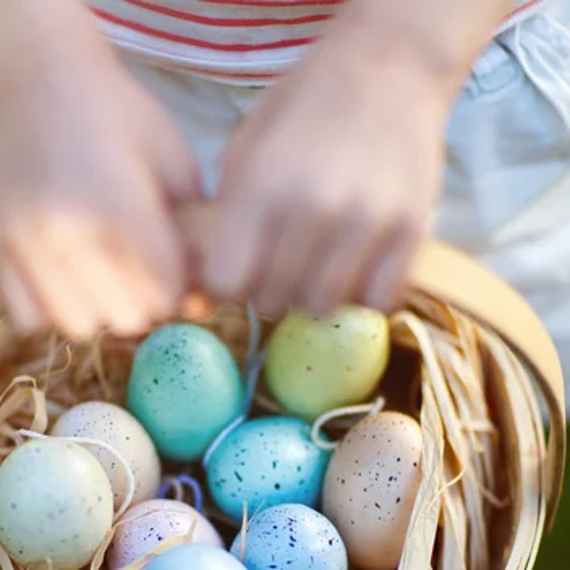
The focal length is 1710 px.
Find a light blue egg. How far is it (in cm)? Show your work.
Pixel: (185, 389)
Edge pixels: (182, 324), (187, 460)
Size in pixels = √((187 - 182)² + (460 - 324)²) = 136 px
Actual size ≈ 5.3 cm
Depth = focal length · actual size / size in pixels = 1710 · 5.3 / 136 = 66.6 cm
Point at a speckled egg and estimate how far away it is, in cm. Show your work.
Pixel: (374, 488)
Edge pixels: (363, 569), (386, 412)
Size in pixels = √((386 - 363)² + (569 - 412)²) = 159 px
Actual size ≈ 6.0 cm
Depth = focal length · actual size / size in pixels = 1710 · 6.0 / 159 = 64.5 cm
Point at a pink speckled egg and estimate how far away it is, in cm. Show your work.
Pixel: (154, 533)
Edge pixels: (107, 561), (196, 510)
Size in pixels = √((196 - 107)² + (561 - 510)²) = 103 px
Actual size ≈ 3.8 cm
Depth = focal length · actual size / size in pixels = 1710 · 3.8 / 103 = 63.1 cm
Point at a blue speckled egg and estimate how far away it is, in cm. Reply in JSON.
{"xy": [295, 569], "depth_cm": 62.6}
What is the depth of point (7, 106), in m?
0.554
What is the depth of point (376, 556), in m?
0.652
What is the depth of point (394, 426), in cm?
65.3
